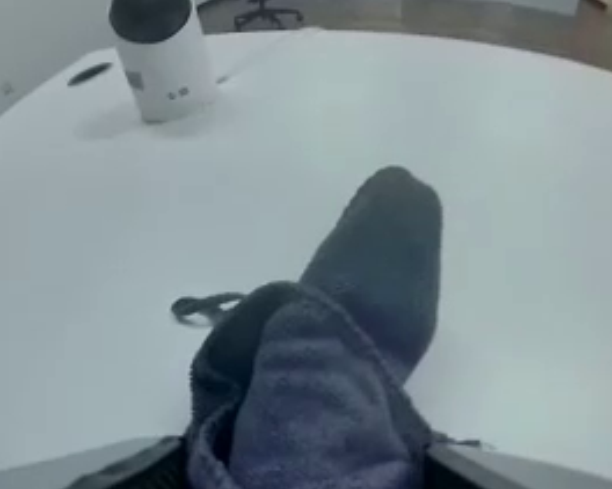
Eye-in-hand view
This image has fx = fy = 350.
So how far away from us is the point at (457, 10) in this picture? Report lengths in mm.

2890 mm

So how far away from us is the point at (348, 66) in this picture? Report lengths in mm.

296 mm

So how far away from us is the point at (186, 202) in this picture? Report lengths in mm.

181 mm

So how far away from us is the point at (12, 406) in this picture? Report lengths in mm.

107 mm

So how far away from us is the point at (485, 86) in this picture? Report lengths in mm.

257 mm

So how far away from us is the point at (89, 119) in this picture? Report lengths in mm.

282 mm

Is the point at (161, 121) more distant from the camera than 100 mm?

yes

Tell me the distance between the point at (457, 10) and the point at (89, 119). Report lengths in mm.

3734 mm

